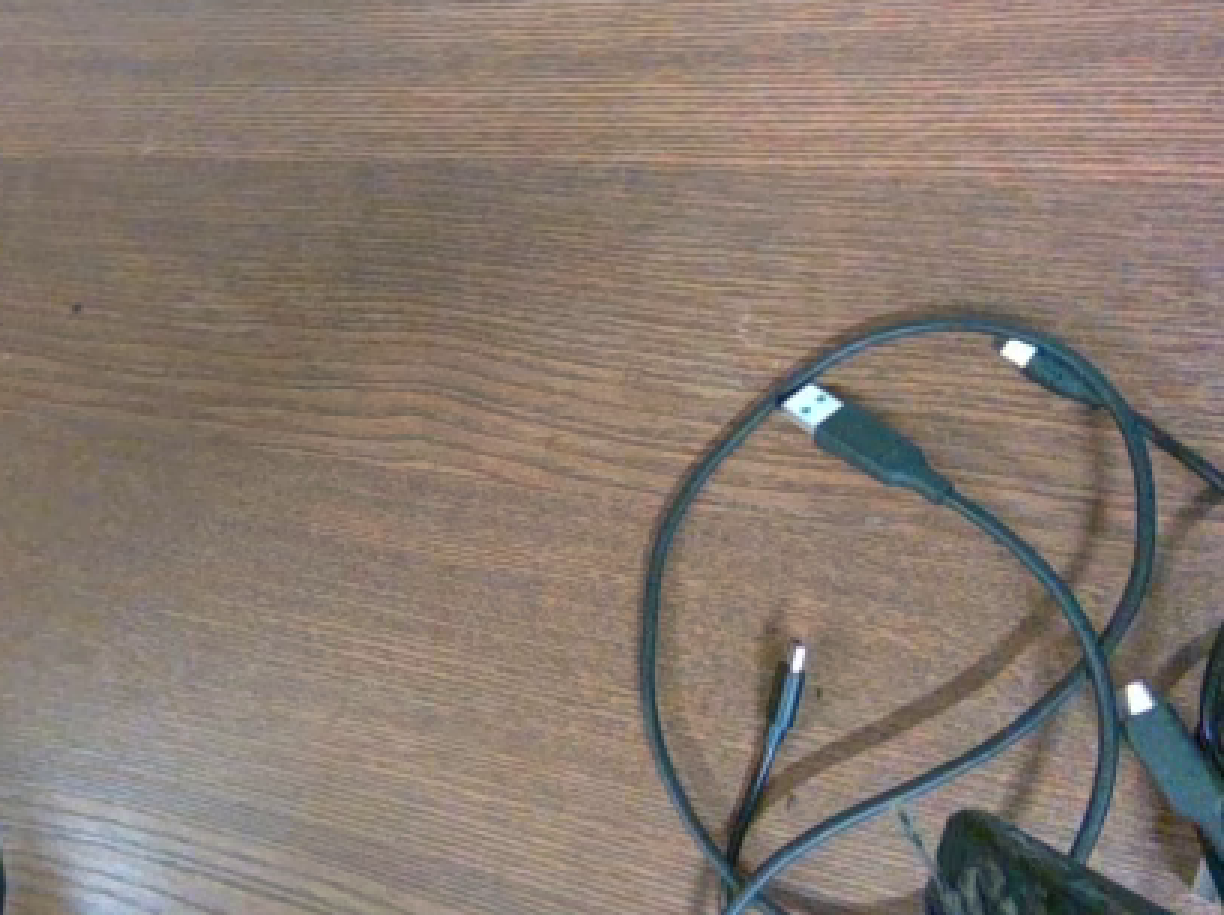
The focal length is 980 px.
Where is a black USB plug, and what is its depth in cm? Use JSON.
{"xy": [857, 438], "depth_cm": 26.8}
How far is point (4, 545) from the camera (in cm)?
36.0
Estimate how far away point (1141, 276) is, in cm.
25.8
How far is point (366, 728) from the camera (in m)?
0.30
